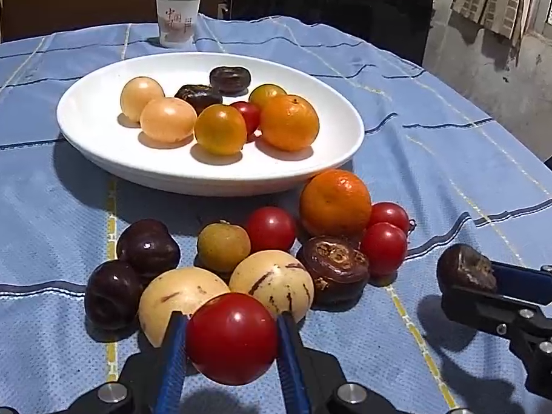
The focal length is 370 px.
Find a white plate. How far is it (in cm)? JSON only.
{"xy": [97, 128], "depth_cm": 28.9}
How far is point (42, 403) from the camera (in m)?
0.14
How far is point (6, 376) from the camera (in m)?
0.14
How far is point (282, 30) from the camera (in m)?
0.65
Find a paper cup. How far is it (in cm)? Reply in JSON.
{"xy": [179, 19], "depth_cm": 49.7}
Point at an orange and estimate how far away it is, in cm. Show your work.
Location: (289, 122)
Edge pixels: (259, 122), (320, 124)
Span in the image = √((320 - 259)² + (124 - 122)²) = 61 px
Real span ≈ 4.8 cm
Distance = focal length · real span / span in the image = 370 · 4.8 / 61 = 29.1 cm
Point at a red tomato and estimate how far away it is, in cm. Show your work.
Location: (231, 348)
Edge pixels: (197, 308), (267, 369)
Span in the image = √((267 - 197)² + (369 - 308)²) = 93 px
Real span ≈ 2.9 cm
Distance = focal length · real span / span in the image = 370 · 2.9 / 93 = 11.5 cm
